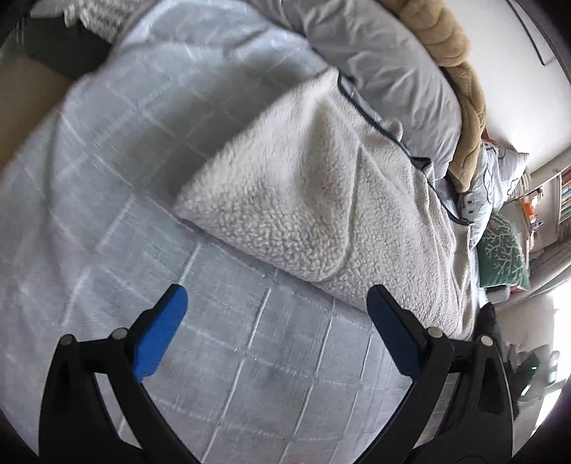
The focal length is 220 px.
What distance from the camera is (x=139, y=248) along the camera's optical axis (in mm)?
137

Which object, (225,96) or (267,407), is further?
(225,96)

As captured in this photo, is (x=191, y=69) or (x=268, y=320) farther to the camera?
(x=191, y=69)

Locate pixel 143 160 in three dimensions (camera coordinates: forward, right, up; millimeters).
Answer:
(164, -121, 60)

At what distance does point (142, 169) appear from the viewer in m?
0.16

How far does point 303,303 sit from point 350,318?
0.06 meters

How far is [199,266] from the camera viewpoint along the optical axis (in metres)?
0.15

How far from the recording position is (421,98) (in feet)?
1.09

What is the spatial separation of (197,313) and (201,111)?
206 mm

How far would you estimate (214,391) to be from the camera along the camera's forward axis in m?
0.12

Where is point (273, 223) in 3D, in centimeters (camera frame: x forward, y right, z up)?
(15.7, -0.3, 0.2)

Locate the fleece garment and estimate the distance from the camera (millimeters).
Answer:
(307,200), 181 millimeters

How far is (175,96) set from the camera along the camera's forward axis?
0.20m

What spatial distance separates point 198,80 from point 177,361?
0.30m

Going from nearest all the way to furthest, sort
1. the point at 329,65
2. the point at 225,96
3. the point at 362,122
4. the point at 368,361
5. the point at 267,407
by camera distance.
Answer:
the point at 267,407 < the point at 368,361 < the point at 225,96 < the point at 362,122 < the point at 329,65

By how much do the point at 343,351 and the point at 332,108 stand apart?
283mm

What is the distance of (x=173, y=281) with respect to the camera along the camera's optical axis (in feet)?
0.45

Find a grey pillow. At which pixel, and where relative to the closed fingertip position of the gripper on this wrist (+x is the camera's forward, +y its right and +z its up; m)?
[385, 61], offset (0.174, 0.218, 0.368)

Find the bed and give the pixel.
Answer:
[107, 178]

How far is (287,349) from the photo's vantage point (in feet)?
0.51
